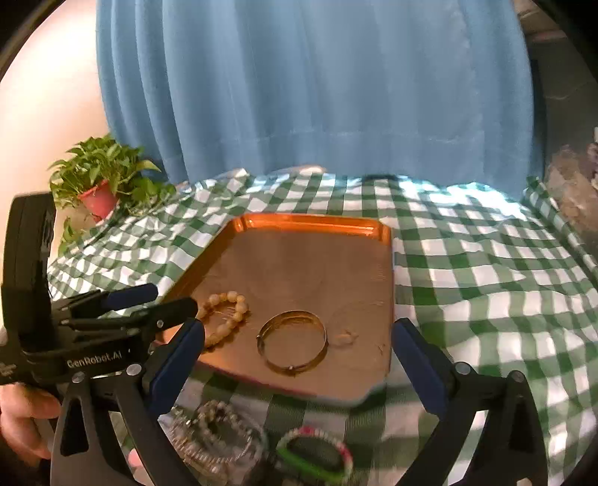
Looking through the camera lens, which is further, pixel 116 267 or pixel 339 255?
pixel 116 267

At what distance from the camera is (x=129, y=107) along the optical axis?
0.472 metres

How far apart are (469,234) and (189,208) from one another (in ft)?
1.831

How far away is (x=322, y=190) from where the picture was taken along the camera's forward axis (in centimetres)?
46.5

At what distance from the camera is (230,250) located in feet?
1.096

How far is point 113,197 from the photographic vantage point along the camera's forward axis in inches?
20.22

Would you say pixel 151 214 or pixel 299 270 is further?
pixel 151 214

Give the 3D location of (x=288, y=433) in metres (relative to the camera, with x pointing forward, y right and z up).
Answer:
(0.127, -0.006, -0.128)

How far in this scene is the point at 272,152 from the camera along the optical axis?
50.5cm

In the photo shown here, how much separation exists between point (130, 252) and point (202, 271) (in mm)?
210

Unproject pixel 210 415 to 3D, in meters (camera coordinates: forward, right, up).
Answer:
(0.141, -0.070, -0.129)

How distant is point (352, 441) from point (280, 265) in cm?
21.8

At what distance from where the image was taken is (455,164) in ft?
1.133

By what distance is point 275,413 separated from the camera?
0.141 metres

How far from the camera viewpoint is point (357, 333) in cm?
19.6

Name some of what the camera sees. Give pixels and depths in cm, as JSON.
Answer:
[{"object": "copper tray", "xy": [310, 224], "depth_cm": 34.9}]

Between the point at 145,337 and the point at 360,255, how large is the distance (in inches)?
9.85
